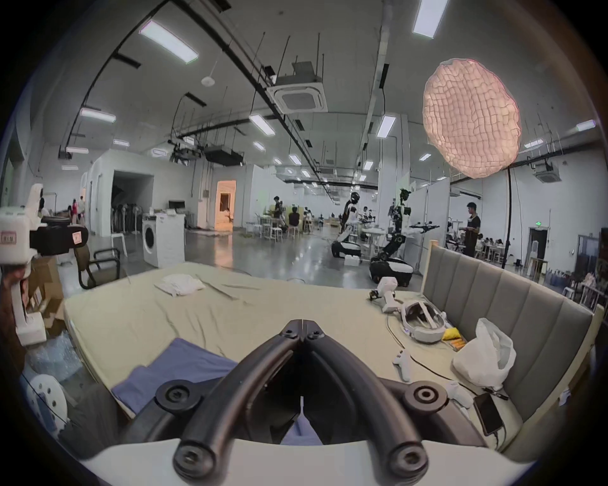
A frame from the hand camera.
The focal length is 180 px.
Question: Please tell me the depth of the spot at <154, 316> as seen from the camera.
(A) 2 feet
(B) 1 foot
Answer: A

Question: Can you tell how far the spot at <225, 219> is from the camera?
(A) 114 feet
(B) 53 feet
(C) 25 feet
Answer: C

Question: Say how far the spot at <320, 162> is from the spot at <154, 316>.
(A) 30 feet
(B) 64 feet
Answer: A

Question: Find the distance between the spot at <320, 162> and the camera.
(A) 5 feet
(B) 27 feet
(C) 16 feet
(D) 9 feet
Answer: B

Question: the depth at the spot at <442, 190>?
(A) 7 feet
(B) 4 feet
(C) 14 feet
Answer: A

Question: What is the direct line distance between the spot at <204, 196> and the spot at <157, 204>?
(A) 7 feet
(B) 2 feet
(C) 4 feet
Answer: A

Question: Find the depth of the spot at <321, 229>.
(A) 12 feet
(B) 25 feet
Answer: B

